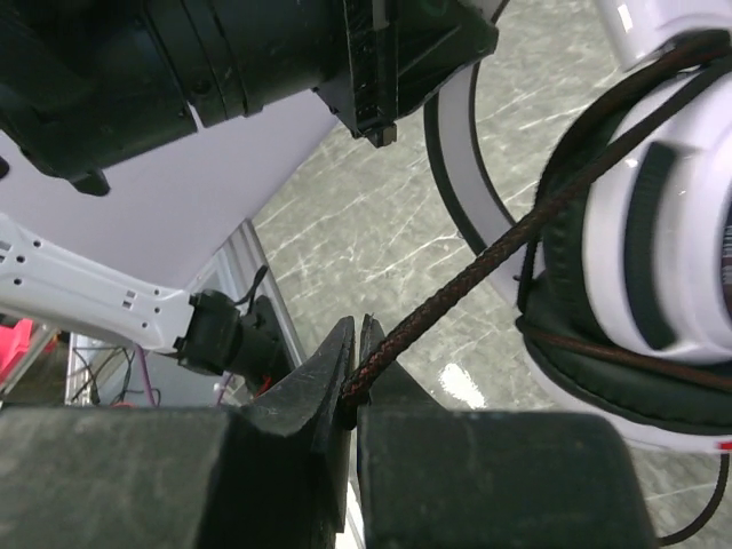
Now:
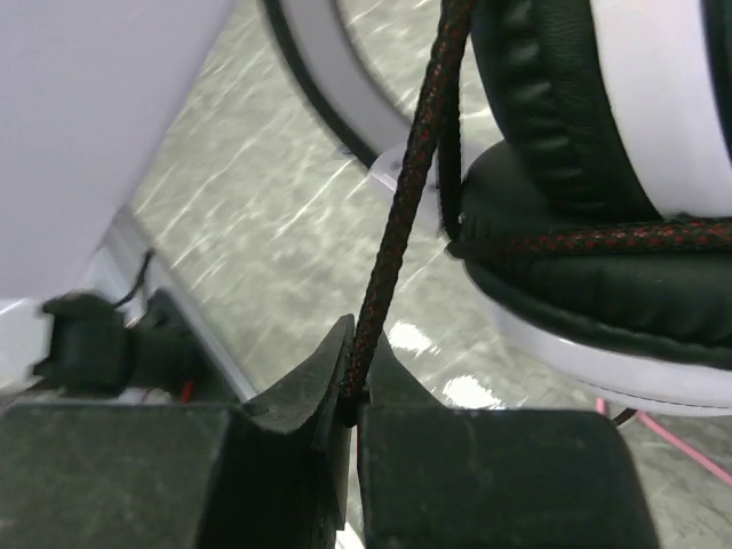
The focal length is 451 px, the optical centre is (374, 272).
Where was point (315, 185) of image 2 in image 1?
[405, 250]
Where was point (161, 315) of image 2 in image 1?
[259, 317]
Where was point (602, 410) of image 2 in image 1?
hidden
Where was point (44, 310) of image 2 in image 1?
[189, 301]
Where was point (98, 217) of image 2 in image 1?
[227, 223]
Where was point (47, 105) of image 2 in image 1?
[217, 136]
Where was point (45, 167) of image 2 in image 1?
[202, 179]
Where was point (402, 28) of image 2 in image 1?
[504, 142]
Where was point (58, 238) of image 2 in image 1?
[195, 233]
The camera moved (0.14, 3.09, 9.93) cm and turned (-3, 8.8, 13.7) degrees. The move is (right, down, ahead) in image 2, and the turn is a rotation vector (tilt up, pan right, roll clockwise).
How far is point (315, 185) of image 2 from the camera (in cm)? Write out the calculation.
In image 1: (405, 250)
Lens distortion: small
Corrected for the turn = (405, 250) rotated by (3, -8.8, -13.7) degrees = (327, 228)
Parallax in y = 228 - 185 = 43 px
Pixels from centre = 228 - 272 = -44 px
Depth = (focal length * move down - pixels from centre * move ahead) / parallax = (451 * 3.09 - (-44) * 9.93) / 43 = (1393.59 - (-436.92)) / 43 = 1830.51 / 43 = 42.6 cm
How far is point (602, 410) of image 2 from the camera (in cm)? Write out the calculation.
In image 1: hidden, so can't triangulate
Estimated depth: about 24.7 cm
